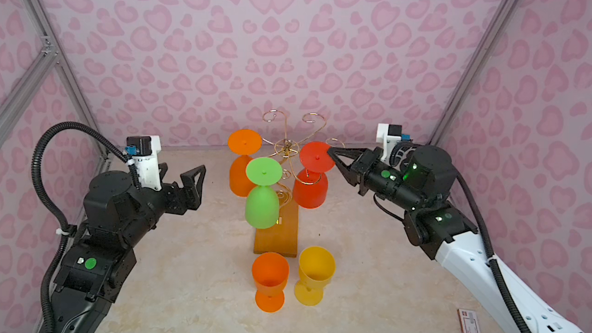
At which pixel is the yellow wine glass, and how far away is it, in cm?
(316, 267), 83.5 cm
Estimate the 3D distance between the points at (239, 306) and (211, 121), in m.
0.611
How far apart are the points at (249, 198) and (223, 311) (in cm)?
30.6
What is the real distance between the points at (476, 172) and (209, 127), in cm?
85.6
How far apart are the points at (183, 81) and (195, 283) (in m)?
0.596
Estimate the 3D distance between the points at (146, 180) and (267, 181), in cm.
23.8
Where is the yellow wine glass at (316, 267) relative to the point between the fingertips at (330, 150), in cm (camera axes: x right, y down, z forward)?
-0.5, 27.4, 12.5
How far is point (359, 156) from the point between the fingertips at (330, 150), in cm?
6.2
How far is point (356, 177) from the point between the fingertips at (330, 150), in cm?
9.3
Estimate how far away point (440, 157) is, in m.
0.551
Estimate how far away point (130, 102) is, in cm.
111.2
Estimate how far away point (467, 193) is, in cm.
62.3
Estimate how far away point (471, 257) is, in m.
0.502
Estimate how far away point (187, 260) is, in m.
0.960
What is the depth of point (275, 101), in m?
1.122
